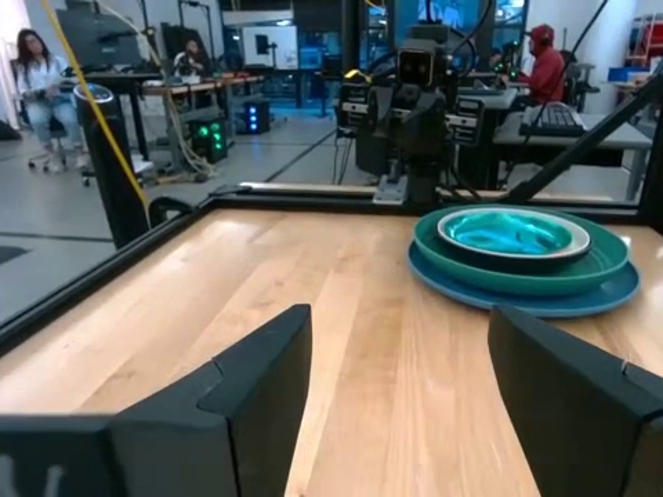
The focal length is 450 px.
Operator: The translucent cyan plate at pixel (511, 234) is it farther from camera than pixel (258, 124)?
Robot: no
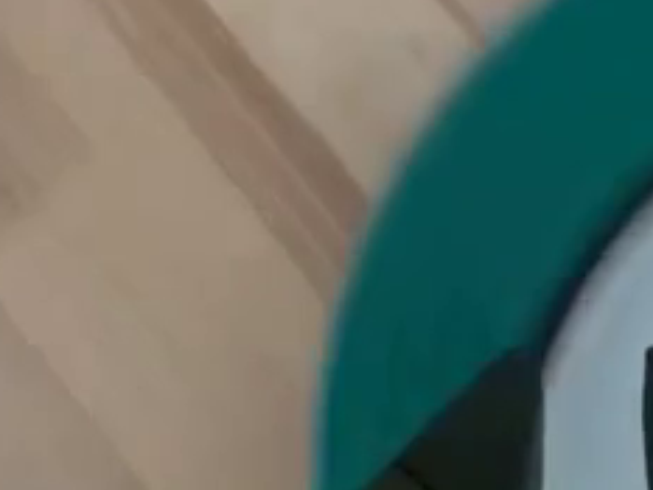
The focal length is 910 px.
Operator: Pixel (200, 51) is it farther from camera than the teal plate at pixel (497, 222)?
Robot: yes
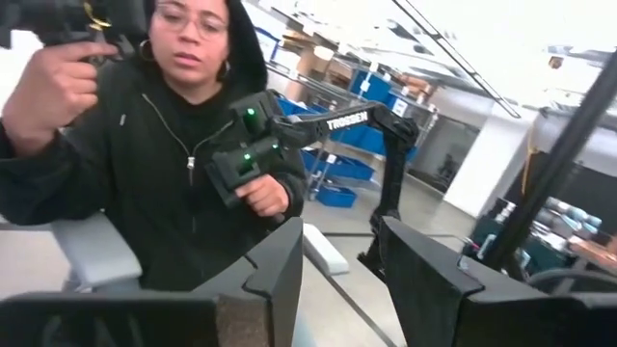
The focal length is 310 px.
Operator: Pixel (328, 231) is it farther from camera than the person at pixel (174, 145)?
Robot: yes
